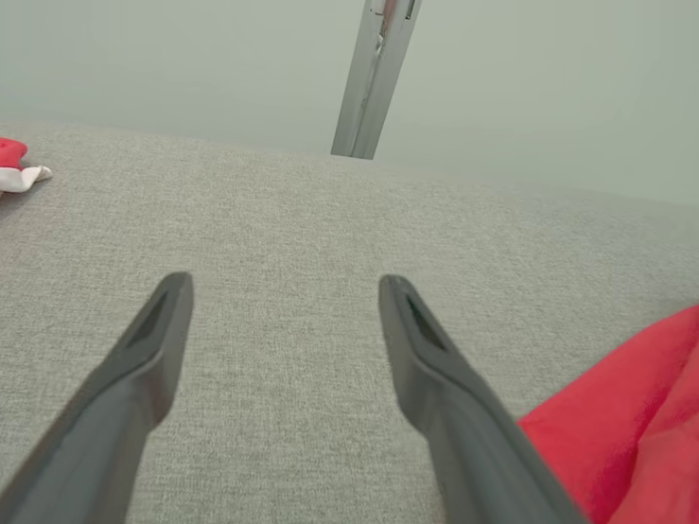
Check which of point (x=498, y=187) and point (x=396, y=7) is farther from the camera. Measured from the camera, the farther of point (x=498, y=187) and point (x=396, y=7) is point (x=396, y=7).
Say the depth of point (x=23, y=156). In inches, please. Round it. The distance between the lens and point (x=23, y=156) is 12 inches.
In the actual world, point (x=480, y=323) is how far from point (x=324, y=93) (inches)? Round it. Measured in 3D, the distance from point (x=480, y=323) to point (x=324, y=93) is 21 inches.
